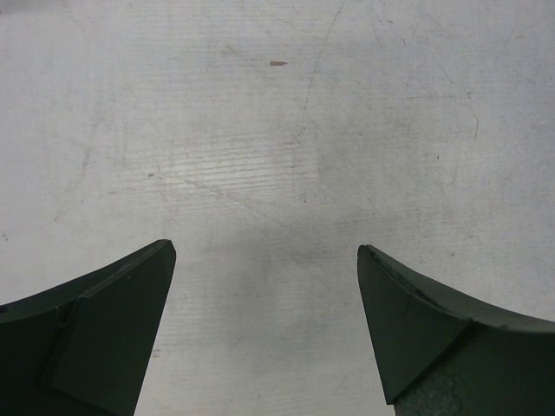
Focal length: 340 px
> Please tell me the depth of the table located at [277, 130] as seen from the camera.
around 25.1 cm
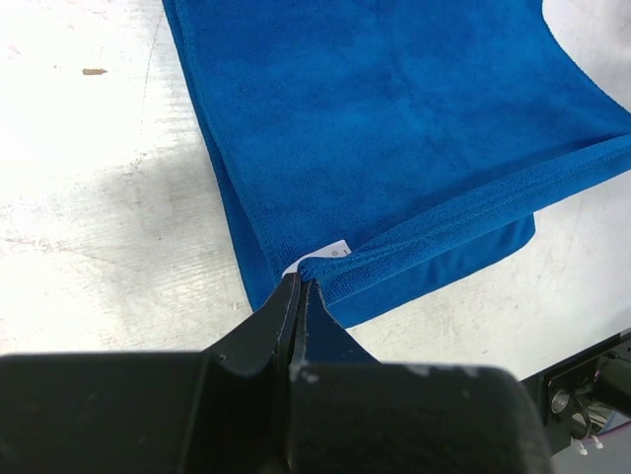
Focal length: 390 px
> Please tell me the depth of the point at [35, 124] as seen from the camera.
around 21.3 cm
